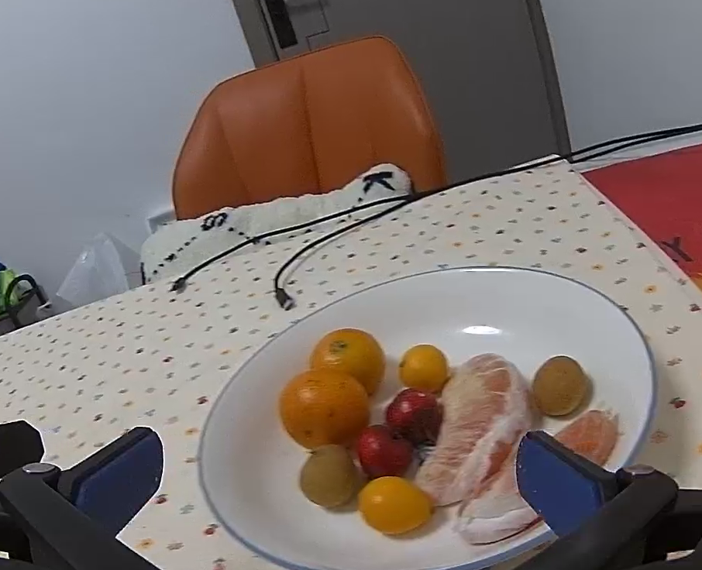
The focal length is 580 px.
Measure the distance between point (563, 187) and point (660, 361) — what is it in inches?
10.57

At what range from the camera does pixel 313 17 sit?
1.58m

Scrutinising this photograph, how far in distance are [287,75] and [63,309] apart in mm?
1126

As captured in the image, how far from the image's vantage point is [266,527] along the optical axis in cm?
22.0

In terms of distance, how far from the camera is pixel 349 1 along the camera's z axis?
5.152 feet

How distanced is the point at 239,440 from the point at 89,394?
20.8 cm

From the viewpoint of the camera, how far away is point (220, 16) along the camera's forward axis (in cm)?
157.5

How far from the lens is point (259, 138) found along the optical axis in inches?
37.65

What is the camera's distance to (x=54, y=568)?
0.06 m

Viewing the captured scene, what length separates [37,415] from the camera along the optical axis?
41.0 centimetres

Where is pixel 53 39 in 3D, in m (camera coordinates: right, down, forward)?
(-0.942, -0.787, 1.548)

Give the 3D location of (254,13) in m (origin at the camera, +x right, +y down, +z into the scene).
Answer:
(-0.281, -0.805, 1.565)

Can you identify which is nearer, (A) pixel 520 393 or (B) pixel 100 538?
(B) pixel 100 538

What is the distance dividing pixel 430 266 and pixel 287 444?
0.666 ft

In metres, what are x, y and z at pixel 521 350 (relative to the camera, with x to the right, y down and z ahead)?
(0.089, 0.034, 0.293)

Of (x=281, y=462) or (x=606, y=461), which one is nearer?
(x=606, y=461)

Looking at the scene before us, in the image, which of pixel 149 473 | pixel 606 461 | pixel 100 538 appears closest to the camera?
pixel 100 538

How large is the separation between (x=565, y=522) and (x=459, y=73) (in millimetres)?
1751

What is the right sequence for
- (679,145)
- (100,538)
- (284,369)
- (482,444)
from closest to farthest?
(100,538) → (482,444) → (284,369) → (679,145)

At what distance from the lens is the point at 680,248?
0.36 metres

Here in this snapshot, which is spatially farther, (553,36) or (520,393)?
(553,36)

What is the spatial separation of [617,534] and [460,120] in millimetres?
1793

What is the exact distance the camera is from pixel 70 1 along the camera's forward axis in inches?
59.11
